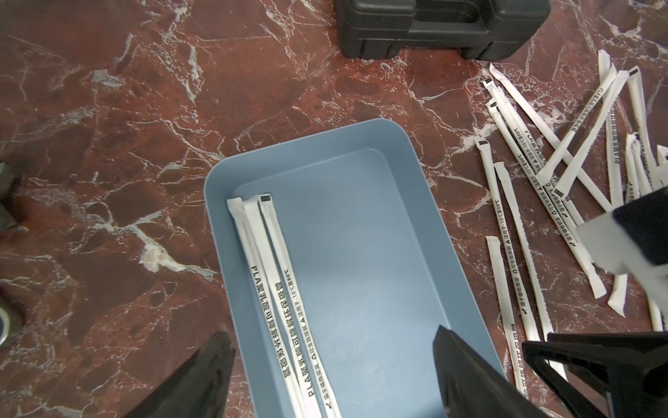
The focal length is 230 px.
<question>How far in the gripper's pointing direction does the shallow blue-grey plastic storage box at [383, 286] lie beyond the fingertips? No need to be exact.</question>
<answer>10 centimetres</answer>
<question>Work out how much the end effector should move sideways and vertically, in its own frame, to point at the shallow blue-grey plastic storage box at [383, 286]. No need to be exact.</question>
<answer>5 centimetres to the right, 7 centimetres down</answer>
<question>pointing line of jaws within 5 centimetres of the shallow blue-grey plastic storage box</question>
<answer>no</answer>
